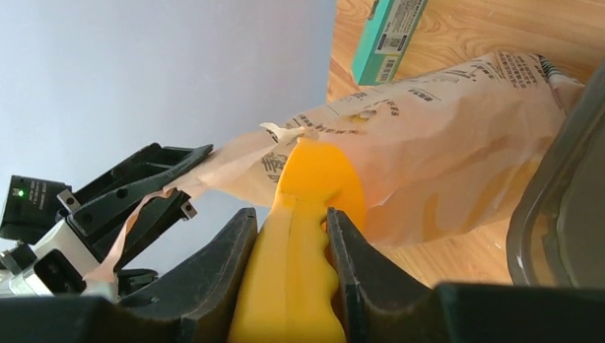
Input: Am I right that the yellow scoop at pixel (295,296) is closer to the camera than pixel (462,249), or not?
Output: Yep
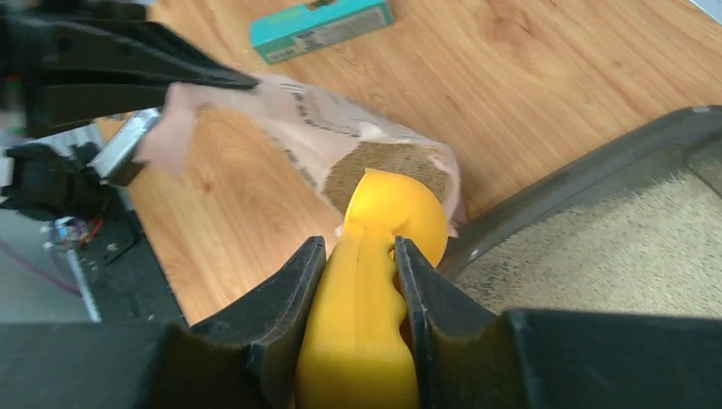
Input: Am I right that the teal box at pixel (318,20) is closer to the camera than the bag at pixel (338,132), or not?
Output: Nope
